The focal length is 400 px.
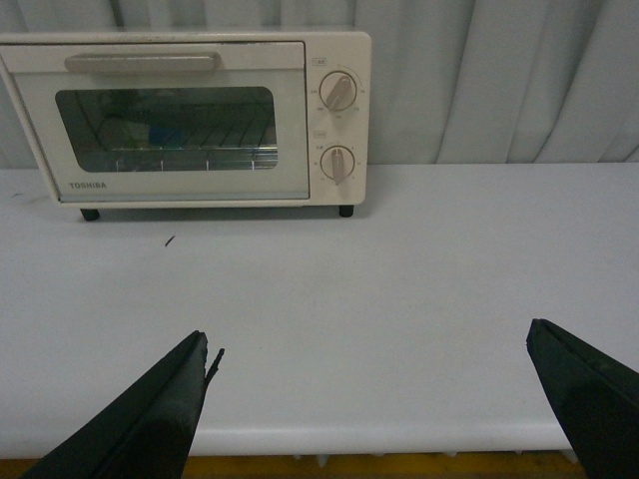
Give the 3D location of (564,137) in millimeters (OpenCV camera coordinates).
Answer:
(390, -171, 628)

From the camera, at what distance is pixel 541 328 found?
96 millimetres

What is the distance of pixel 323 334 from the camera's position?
35.0 centimetres

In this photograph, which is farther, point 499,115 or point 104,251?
point 499,115

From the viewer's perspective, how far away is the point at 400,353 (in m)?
0.329

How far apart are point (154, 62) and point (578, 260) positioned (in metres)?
0.511

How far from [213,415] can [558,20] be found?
645 mm

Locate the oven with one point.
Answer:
(190, 119)

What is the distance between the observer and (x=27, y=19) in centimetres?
50.1

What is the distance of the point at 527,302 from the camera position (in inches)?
15.20

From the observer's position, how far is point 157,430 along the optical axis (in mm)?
75

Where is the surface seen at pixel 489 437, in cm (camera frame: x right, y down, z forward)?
(12.0, 13.7, 27.9)

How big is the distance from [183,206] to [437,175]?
1.390ft

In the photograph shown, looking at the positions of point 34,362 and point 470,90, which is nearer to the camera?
point 34,362

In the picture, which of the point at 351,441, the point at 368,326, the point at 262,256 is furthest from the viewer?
the point at 262,256

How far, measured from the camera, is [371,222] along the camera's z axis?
0.524m

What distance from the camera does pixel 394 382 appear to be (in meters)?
0.304

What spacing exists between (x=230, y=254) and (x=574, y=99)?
55.6 cm
